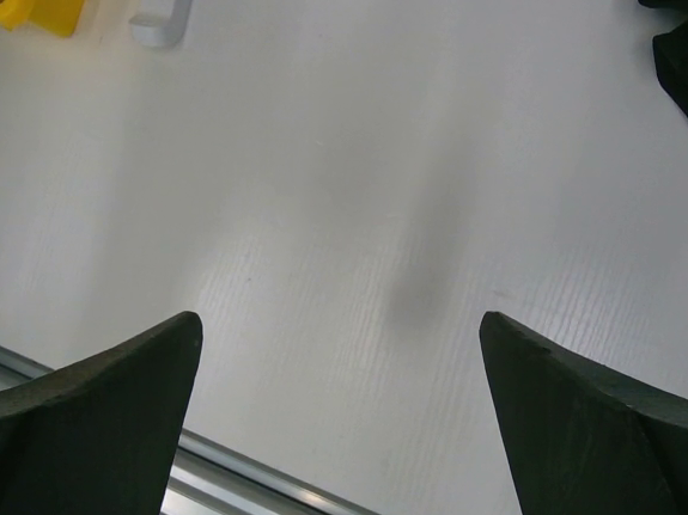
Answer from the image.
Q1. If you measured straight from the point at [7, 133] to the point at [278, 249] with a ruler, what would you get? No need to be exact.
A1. 11 in.

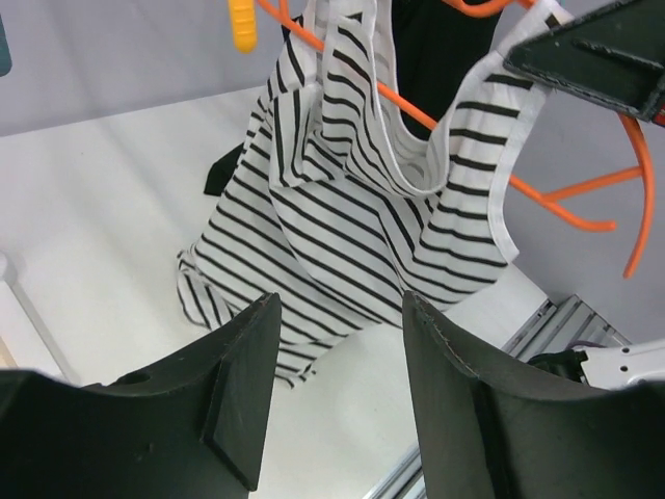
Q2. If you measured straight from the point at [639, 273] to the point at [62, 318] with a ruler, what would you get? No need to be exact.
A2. 32 in.

